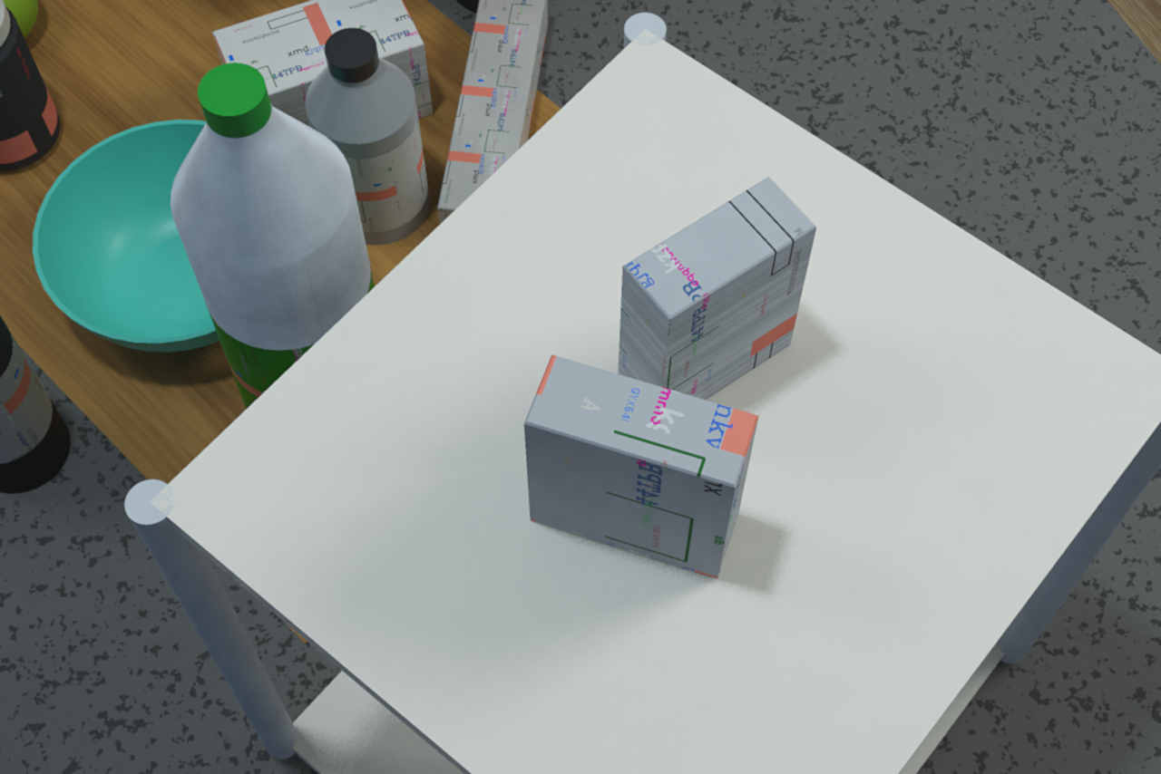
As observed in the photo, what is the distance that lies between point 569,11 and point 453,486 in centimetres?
60.9

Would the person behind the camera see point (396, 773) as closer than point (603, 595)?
No

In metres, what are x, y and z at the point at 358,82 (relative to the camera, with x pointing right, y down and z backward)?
(-0.127, -0.175, -0.944)

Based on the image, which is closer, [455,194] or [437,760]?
[437,760]

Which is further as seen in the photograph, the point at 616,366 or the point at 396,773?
the point at 396,773

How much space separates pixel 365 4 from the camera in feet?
3.483

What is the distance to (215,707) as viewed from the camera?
91.4cm

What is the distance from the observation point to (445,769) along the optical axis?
886mm

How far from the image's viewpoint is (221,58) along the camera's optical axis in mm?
1055

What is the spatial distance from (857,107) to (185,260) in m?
0.458

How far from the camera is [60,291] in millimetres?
990

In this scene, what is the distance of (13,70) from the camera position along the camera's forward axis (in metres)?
1.017

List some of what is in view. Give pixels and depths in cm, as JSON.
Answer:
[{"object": "bottle", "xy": [267, 228], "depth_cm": 76.5}]

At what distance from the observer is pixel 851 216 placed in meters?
0.686

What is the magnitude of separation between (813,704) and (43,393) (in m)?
0.542

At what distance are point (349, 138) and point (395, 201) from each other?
2.79 inches

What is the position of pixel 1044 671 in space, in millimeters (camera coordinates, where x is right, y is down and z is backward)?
(261, 160, -924)

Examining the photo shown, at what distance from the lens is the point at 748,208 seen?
0.585 metres
